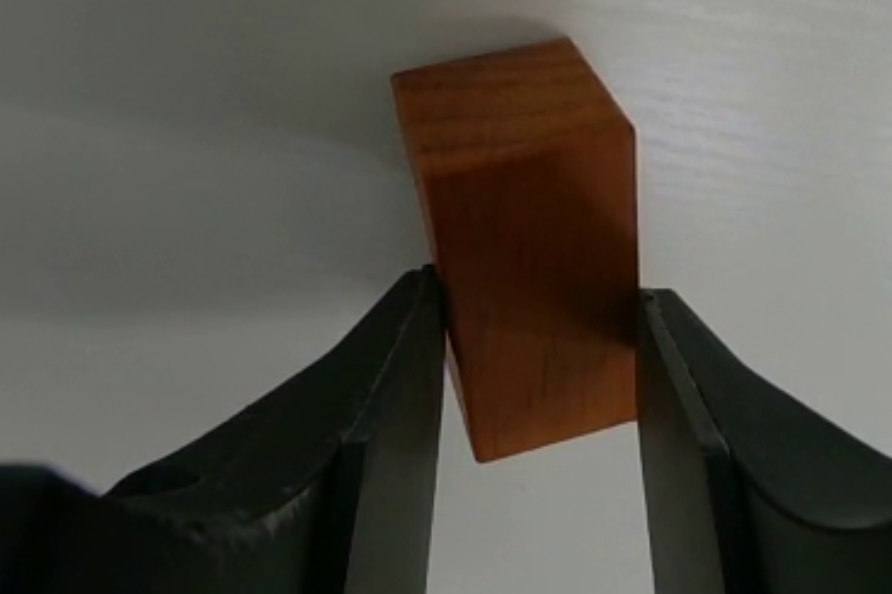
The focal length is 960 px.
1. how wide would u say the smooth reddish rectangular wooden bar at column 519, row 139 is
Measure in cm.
It's about 2.9cm across.
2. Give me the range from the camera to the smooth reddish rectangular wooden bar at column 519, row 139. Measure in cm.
12.8cm, roughly.
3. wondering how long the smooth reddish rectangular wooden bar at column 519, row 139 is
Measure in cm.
Probably 6.3cm.
